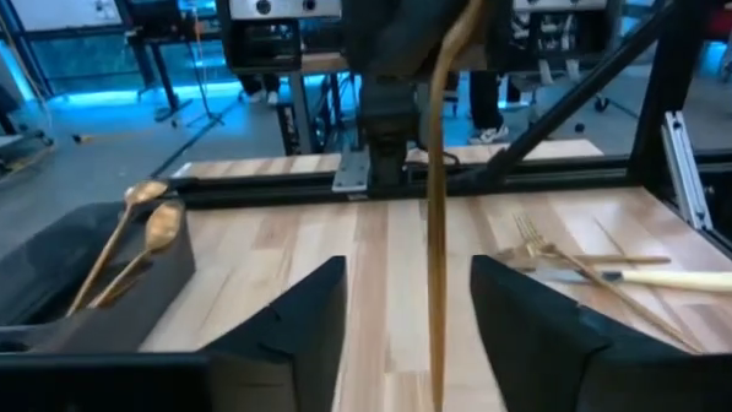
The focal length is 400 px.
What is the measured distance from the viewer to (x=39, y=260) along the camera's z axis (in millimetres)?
430

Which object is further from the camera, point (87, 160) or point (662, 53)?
point (87, 160)

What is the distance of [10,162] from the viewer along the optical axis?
314.9 cm

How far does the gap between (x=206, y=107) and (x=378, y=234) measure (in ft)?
13.06

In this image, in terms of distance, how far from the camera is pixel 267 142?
124.07 inches

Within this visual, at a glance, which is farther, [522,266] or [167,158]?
[167,158]

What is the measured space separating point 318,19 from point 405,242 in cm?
33.7

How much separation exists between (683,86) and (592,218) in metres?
0.20

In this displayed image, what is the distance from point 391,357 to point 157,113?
4.45 m

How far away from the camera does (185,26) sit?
3.76m

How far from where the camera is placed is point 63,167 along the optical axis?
314.7 cm

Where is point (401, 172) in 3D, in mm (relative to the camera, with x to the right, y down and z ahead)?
(52, -49, 578)

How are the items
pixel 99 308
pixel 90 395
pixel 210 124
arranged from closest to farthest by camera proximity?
pixel 90 395 → pixel 99 308 → pixel 210 124

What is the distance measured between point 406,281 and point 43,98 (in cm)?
519.4

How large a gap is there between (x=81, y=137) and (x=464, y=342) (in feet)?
14.37

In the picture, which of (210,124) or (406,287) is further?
(210,124)

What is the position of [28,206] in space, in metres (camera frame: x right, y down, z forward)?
(-2.175, 0.004, 2.575)

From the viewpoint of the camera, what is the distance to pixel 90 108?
4479 millimetres

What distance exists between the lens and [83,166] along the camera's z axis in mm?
3133

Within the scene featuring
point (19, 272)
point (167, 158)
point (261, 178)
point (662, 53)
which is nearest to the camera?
point (19, 272)

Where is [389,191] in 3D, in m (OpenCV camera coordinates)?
(0.034, -0.020, 0.570)

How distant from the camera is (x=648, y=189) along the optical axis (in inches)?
21.14

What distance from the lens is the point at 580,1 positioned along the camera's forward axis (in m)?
0.18
